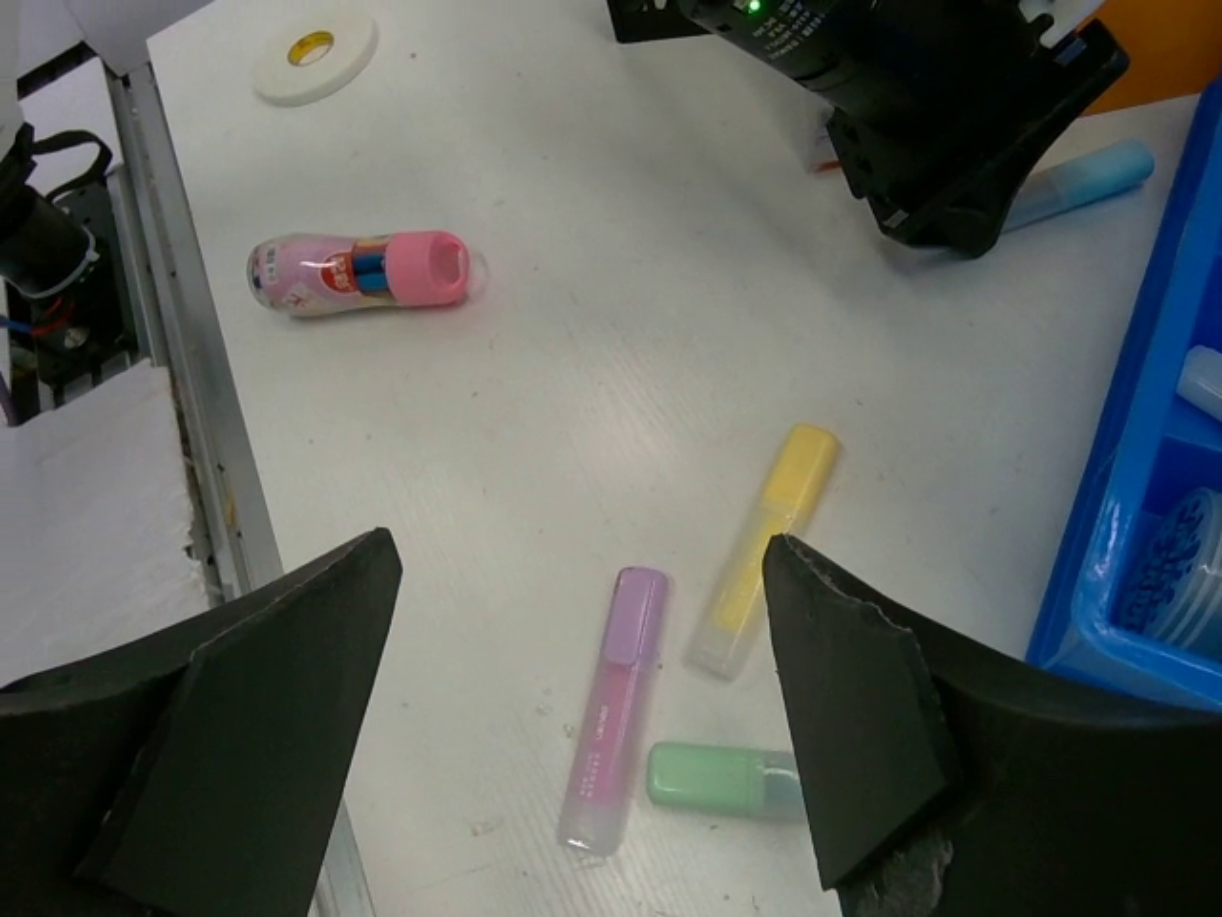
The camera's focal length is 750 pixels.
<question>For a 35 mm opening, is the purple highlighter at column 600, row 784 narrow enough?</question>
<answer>yep</answer>
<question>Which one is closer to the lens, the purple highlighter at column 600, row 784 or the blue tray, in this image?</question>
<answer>the blue tray</answer>
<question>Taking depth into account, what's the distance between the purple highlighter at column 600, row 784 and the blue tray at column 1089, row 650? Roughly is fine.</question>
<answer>181 mm</answer>
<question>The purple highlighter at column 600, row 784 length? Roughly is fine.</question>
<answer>117 mm</answer>
